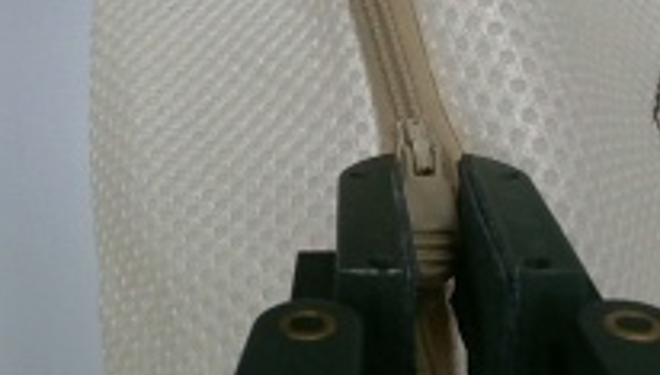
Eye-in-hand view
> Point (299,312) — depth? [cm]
7.0 centimetres
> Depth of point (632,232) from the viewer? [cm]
14.1 centimetres
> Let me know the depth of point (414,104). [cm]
10.6 centimetres
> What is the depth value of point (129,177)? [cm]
13.7 centimetres
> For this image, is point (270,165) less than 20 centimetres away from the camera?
yes
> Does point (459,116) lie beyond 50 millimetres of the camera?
yes
